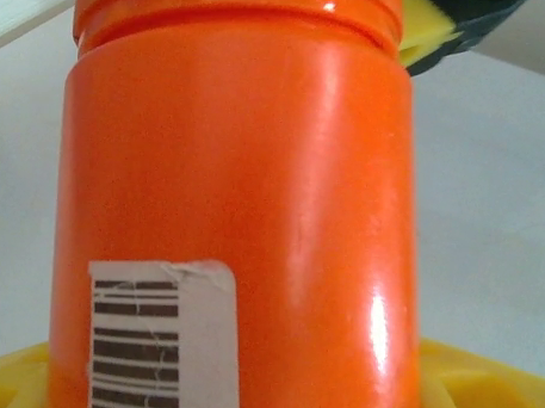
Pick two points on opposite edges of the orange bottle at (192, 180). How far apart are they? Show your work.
Actual size ≈ 4.9 cm
Edge pixels: (60, 180), (414, 180)
Size in the image = 414 - 60 = 354 px
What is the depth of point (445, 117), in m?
0.488
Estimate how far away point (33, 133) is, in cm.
44.3
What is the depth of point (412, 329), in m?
0.062
